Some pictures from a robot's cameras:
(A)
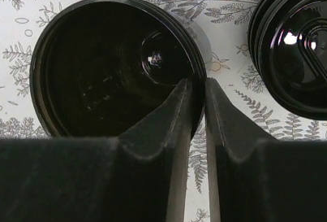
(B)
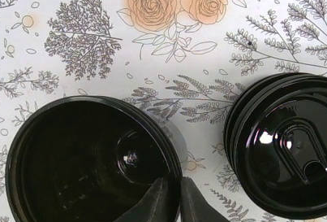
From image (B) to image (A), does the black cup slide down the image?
no
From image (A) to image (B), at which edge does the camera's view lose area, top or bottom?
bottom
